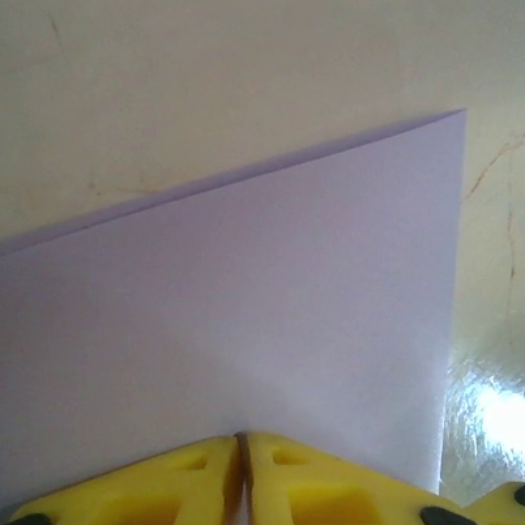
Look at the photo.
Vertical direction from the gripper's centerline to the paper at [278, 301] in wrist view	Up
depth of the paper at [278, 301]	88 mm
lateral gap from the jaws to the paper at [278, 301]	8 mm to the right
